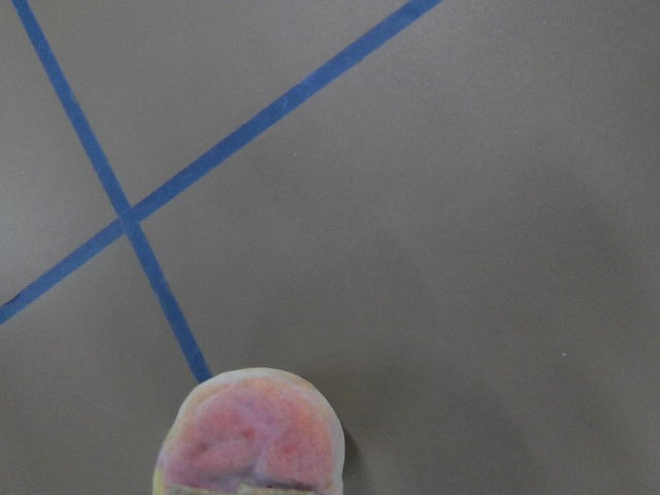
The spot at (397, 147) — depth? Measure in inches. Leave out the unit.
8.7

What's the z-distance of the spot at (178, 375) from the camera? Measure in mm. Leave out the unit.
250

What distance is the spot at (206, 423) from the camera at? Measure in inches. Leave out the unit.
7.0

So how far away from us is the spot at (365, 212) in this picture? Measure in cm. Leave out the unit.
22.5

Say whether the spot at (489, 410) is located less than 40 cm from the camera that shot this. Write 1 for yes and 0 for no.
1

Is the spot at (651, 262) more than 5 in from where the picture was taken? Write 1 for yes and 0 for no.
1

